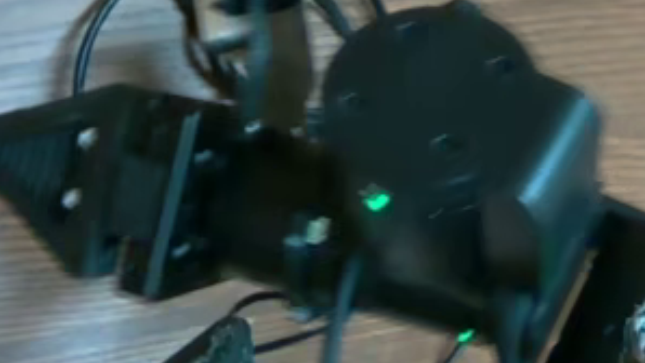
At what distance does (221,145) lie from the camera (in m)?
0.251

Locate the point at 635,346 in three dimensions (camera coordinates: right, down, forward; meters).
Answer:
(0.040, 0.021, 0.087)

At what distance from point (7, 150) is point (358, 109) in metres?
0.158

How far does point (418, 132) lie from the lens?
16.6 centimetres

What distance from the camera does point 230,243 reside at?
0.251 meters

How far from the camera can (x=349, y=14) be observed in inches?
17.23

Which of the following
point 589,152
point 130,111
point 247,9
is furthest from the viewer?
point 247,9

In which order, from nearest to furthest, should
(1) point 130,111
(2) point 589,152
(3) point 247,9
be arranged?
(2) point 589,152
(1) point 130,111
(3) point 247,9

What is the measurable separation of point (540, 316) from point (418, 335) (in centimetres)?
25.4

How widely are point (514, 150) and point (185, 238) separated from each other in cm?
12.5

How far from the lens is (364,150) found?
166mm

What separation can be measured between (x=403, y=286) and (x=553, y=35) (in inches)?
14.11

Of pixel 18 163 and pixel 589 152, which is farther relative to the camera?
pixel 18 163

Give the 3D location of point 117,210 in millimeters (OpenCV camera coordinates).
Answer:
(-64, 8, 243)

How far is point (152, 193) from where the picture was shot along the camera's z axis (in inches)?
9.38

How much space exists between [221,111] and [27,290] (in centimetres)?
16.2

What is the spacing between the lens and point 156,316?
1.240 feet

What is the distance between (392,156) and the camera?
16.4 centimetres

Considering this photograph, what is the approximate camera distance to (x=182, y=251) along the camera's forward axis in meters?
0.246

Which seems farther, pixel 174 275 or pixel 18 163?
pixel 18 163

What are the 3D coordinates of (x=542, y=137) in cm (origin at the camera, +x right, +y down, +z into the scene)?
(5.2, -1.0, 16.0)

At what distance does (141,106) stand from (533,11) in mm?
358

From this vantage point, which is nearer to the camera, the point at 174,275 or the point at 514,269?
the point at 514,269
